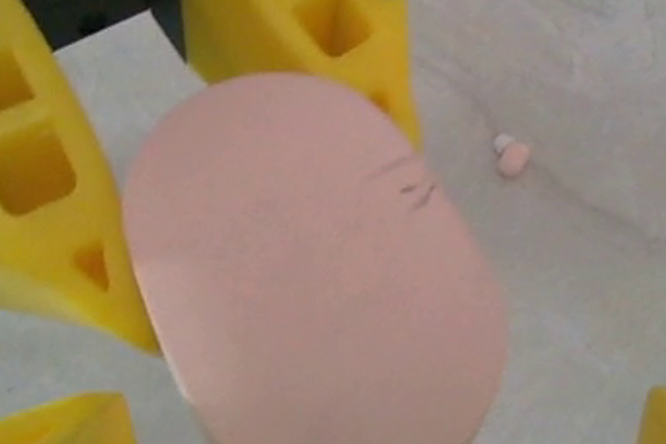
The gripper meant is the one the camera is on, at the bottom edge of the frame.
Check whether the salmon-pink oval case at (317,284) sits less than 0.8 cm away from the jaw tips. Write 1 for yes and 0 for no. 0
